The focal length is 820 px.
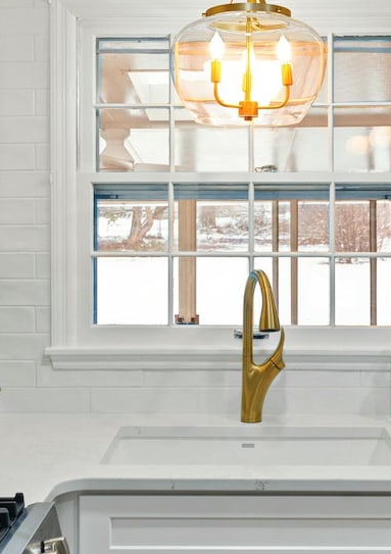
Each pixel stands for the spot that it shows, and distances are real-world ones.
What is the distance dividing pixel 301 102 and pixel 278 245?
499 millimetres

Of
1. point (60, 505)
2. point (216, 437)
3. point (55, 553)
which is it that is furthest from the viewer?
point (216, 437)

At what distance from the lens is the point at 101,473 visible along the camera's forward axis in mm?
1906

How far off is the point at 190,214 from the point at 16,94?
0.65 meters

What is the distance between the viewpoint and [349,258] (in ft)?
8.38

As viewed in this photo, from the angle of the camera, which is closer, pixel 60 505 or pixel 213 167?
pixel 60 505

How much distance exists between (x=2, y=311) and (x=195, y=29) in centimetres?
105

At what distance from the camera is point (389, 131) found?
2521 mm

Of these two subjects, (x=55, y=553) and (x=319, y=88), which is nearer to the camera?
(x=55, y=553)

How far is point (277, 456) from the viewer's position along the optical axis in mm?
2378

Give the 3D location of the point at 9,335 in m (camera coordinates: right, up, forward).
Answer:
(-0.57, -0.18, 2.56)

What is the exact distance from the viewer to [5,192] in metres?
2.55

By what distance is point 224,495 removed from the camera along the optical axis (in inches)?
74.5

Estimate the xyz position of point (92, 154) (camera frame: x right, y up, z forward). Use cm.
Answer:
(-32, 38, 255)

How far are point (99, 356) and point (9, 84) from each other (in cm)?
88

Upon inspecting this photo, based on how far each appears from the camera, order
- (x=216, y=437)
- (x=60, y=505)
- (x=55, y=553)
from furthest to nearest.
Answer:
1. (x=216, y=437)
2. (x=60, y=505)
3. (x=55, y=553)

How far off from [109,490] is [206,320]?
804 millimetres

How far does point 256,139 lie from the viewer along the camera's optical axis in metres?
2.53

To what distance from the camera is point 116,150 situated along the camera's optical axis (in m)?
2.57

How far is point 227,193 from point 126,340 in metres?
0.56

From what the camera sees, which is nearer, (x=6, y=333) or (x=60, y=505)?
(x=60, y=505)

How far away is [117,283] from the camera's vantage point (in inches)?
102

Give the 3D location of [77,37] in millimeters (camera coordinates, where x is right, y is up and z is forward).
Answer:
(-365, 739, 2519)
